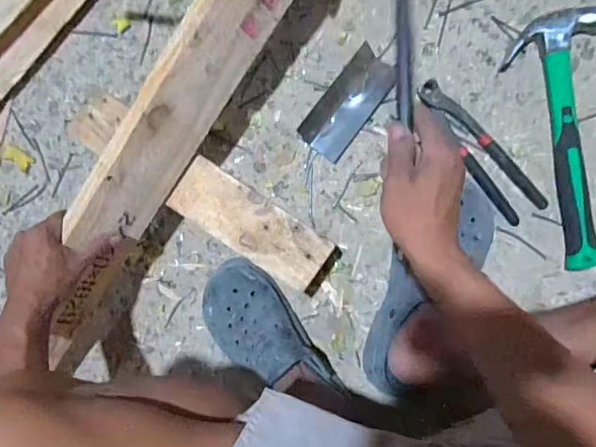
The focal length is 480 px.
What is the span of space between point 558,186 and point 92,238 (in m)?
0.597

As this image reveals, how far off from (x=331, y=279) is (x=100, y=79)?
470 mm

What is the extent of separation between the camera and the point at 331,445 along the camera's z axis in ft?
1.334

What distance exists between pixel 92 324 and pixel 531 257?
2.086 ft

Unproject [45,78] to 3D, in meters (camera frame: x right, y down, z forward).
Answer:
(-0.401, -0.227, 0.745)

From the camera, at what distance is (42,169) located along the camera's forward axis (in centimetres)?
73.6

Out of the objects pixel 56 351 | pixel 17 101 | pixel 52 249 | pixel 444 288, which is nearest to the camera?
pixel 444 288

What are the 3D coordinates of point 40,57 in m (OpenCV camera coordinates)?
(-0.402, -0.257, 0.737)

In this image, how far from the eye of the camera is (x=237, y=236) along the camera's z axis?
24.22 inches

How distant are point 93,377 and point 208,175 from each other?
1.195 feet

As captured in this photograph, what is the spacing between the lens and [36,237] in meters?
0.515

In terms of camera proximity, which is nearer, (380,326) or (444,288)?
(444,288)

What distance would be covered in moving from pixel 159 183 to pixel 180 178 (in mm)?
33

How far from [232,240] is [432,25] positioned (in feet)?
1.324

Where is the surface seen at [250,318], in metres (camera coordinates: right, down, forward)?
(-0.065, 0.127, 0.631)

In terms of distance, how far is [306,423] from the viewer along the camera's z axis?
1.331 feet

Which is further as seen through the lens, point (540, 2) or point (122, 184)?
point (540, 2)

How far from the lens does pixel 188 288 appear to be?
705 millimetres

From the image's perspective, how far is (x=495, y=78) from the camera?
679 millimetres

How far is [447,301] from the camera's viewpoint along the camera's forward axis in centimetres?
41.6

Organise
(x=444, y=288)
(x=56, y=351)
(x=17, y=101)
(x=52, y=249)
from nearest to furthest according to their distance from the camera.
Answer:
(x=444, y=288) < (x=52, y=249) < (x=56, y=351) < (x=17, y=101)

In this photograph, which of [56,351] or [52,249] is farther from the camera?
[56,351]

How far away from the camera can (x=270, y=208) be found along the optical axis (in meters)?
0.614
